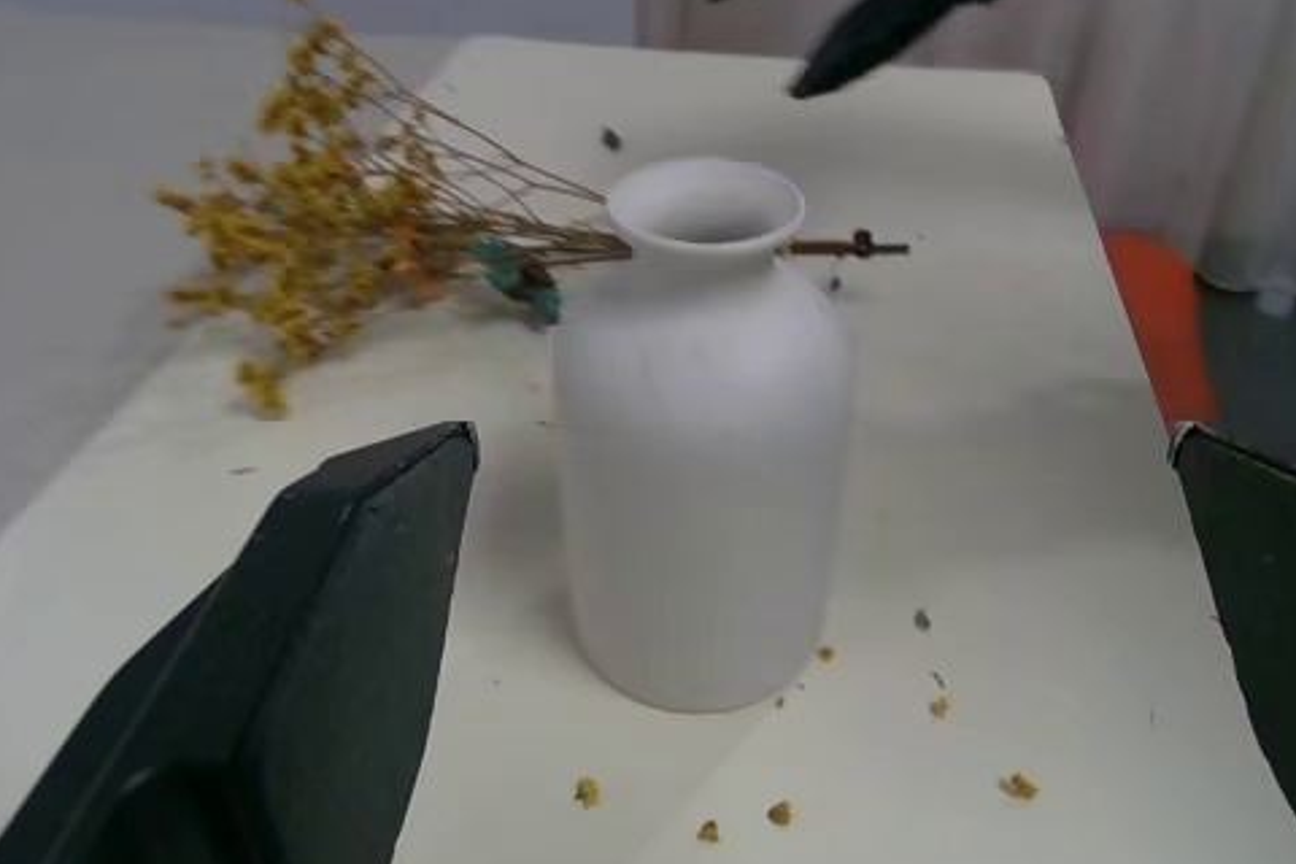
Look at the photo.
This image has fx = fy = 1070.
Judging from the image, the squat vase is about 14.4 centimetres long.
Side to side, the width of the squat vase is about 7.1 centimetres.
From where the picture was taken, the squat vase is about 23.9 centimetres away.
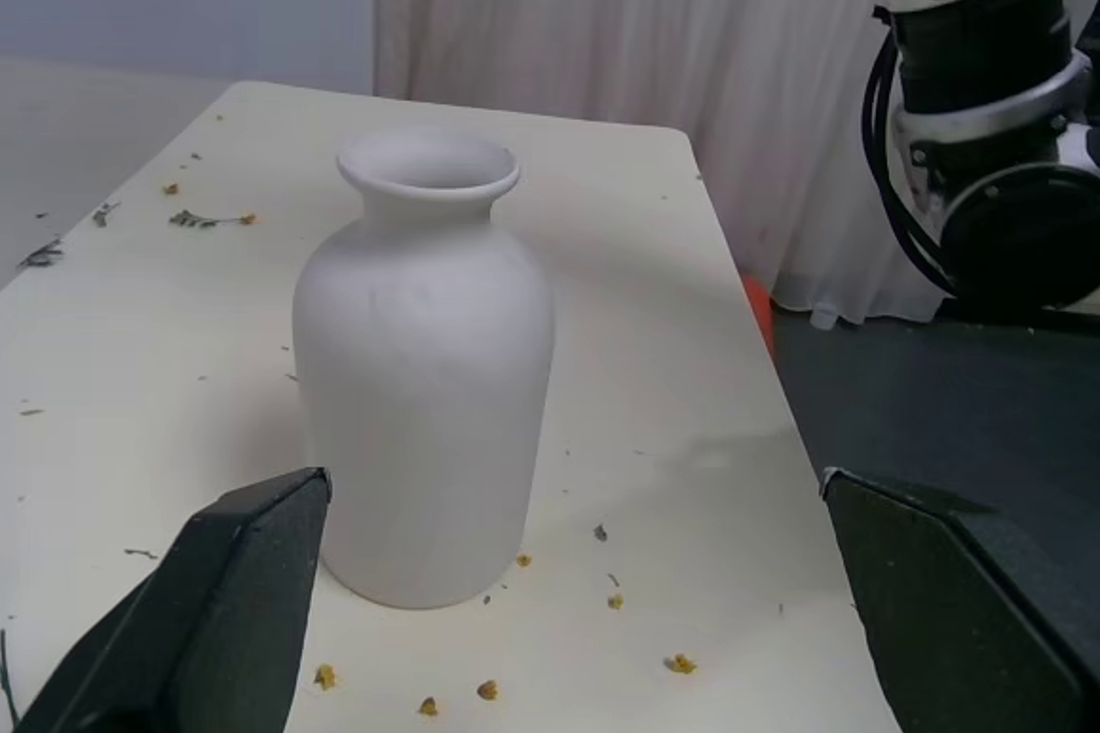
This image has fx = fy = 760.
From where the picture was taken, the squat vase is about 19.2 centimetres away.
